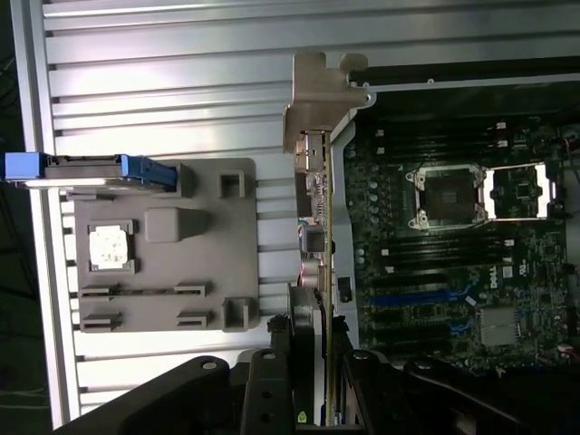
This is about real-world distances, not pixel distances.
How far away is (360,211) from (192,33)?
296 mm

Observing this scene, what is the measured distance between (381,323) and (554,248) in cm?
23.0

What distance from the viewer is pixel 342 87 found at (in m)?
0.12

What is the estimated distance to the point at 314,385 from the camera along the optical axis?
12.8 centimetres

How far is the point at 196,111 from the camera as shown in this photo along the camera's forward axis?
434 millimetres

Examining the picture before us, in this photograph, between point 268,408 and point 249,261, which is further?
point 249,261

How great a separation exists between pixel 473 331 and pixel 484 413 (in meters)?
0.40

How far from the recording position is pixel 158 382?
0.296ft

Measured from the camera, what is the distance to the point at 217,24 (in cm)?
43.0

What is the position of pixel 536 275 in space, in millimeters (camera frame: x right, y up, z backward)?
(301, -64, -429)

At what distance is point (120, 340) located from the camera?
44.1 cm

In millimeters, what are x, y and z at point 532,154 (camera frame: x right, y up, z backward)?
(292, 81, -424)

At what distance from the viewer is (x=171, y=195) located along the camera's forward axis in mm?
393

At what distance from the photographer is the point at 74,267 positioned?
0.44 metres

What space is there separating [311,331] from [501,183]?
39.4cm

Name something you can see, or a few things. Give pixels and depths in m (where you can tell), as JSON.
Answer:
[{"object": "motherboard", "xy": [453, 254], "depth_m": 0.422}, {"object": "gpu", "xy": [318, 209]}, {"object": "tray", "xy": [163, 299], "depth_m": 0.433}]

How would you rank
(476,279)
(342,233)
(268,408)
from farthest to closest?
(476,279), (342,233), (268,408)

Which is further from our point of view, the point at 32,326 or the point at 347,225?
the point at 32,326
